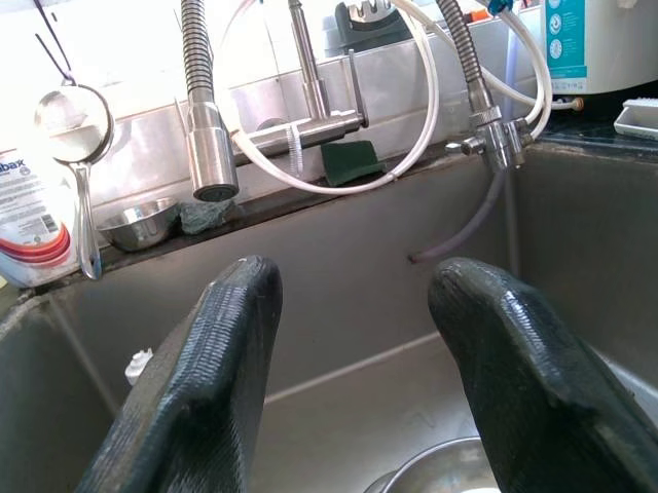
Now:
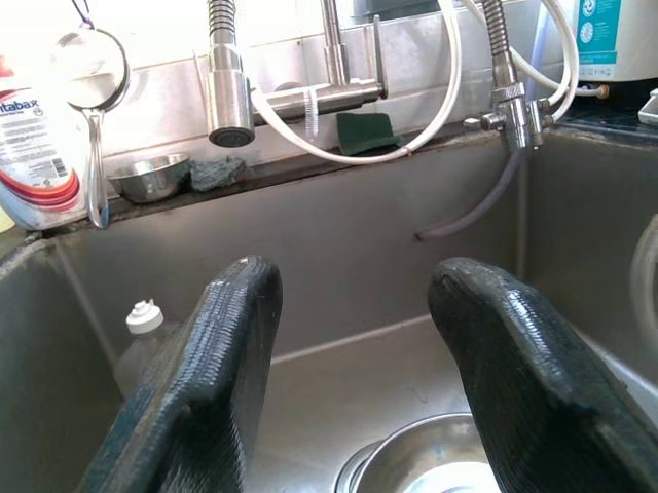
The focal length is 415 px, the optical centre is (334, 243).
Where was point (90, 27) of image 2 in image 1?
[72, 83]
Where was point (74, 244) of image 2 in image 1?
[68, 298]
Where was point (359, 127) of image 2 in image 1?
[343, 157]
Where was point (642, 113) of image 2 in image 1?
[617, 124]
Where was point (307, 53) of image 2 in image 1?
[287, 90]
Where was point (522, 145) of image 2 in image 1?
[504, 166]
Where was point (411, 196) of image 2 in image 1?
[401, 220]
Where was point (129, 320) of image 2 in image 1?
[128, 373]
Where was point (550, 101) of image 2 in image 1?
[527, 120]
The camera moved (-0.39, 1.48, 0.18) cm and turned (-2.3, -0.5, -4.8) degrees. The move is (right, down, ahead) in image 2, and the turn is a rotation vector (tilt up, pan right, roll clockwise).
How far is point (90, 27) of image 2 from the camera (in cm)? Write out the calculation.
Same point in image 1: (72, 83)
Lens distortion: small
Corrected for the turn = (72, 83) rotated by (2.3, 0.5, 4.8) degrees = (88, 43)
Parallax in y = 43 - 27 = 16 px
Pixels from centre = 43 - 243 = -200 px
Depth = (focal length · move down - pixels from centre · move ahead) / parallax = (415 · 1.48 - (-200) · 0.18) / 16 = (614.2 - (-36)) / 16 = 650.2 / 16 = 40.6 cm
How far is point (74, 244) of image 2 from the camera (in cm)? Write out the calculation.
Same point in image 1: (68, 298)
Lens distortion: small
Corrected for the turn = (68, 298) rotated by (2.3, 0.5, 4.8) degrees = (71, 259)
Parallax in y = 259 - 244 = 15 px
Pixels from centre = 259 - 243 = 16 px
Depth = (focal length · move down - pixels from centre · move ahead) / parallax = (415 · 1.48 - 16 · 0.18) / 15 = (614.2 - 2.88) / 15 = 611.32 / 15 = 40.8 cm
